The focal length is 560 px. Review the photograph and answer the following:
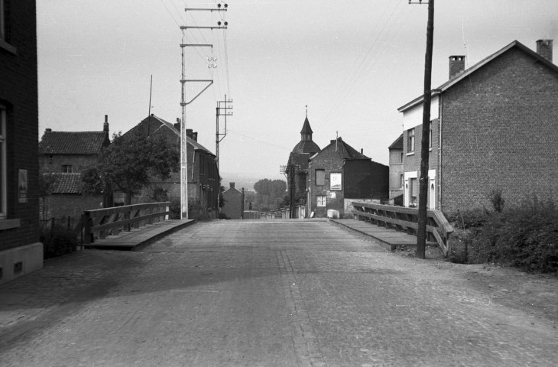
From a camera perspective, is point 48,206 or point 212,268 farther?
point 48,206

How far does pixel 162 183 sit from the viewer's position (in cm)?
5409

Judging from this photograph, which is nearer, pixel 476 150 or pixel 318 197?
pixel 476 150

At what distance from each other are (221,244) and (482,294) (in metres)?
8.85

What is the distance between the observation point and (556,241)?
995 cm

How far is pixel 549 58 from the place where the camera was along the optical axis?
31500 millimetres

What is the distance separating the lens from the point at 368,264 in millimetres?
11922

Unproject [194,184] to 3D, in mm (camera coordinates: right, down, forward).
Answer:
(-8345, 113, 55188)

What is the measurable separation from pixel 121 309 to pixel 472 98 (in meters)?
25.7

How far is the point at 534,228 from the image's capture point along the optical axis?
1057cm

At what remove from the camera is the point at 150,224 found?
70.7 feet

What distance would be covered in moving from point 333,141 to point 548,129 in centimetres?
4356

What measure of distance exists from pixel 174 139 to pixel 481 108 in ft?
108

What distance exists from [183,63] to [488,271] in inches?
988

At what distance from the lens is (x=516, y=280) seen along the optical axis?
9875 mm

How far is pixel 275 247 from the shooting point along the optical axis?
50.0ft

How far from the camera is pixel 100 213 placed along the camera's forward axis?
14.0 metres

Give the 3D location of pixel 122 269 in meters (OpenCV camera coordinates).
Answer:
(-3.07, 1.69, 10.96)

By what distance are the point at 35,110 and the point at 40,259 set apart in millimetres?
2840

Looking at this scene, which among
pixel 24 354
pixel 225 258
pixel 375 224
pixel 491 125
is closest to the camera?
pixel 24 354

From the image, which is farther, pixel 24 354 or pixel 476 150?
pixel 476 150

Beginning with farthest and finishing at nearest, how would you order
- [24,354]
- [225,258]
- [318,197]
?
[318,197]
[225,258]
[24,354]

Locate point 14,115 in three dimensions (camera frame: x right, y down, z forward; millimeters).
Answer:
(-4616, -1179, 9734)
